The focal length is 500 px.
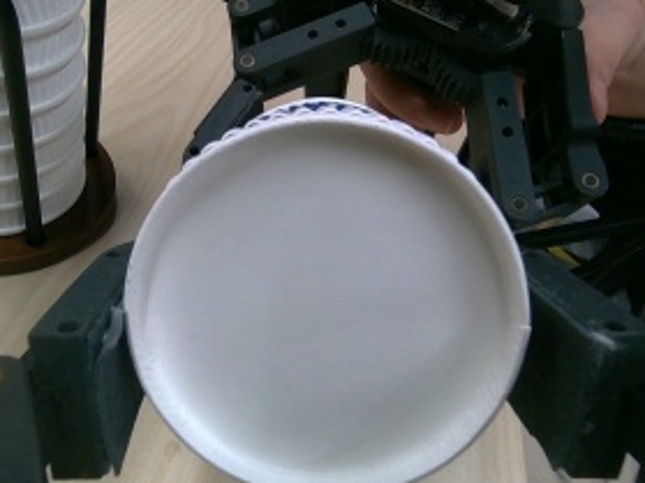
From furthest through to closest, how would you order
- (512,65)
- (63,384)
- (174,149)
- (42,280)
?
(174,149) → (42,280) → (512,65) → (63,384)

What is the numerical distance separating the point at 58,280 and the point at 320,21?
153 millimetres

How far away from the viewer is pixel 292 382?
82 mm

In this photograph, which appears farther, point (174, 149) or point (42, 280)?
point (174, 149)

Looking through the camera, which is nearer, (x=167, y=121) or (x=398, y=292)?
(x=398, y=292)

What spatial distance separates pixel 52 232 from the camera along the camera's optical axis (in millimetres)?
211

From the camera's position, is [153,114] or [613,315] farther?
[153,114]

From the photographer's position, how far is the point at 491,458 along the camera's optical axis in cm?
23.3

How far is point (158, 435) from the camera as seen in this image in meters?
0.184

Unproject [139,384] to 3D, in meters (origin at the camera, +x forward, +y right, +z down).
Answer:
(0.085, -0.032, 0.025)

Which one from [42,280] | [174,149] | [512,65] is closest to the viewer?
[512,65]

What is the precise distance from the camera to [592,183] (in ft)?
0.496

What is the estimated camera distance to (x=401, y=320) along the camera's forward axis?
81mm

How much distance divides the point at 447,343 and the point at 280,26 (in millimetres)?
133

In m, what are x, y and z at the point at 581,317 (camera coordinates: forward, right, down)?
(0.078, 0.038, 0.011)

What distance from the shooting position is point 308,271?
79mm

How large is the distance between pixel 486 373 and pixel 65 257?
19.7 centimetres

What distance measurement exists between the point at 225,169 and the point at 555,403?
0.202 feet

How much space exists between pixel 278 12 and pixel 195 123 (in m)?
0.165

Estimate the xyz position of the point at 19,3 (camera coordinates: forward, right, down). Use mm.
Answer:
(144, -93, -73)

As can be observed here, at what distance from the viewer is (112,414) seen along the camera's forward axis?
0.240 ft

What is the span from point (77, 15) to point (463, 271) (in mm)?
166

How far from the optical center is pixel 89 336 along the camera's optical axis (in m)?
0.067
